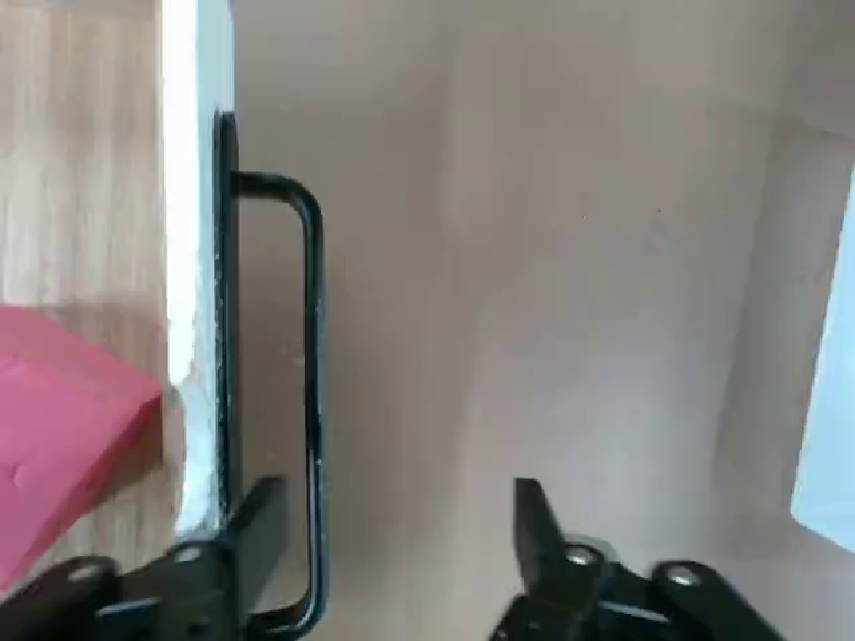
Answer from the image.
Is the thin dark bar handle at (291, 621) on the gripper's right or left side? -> Pretty sure it's left.
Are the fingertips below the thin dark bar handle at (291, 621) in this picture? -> No.
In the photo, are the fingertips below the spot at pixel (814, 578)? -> No.
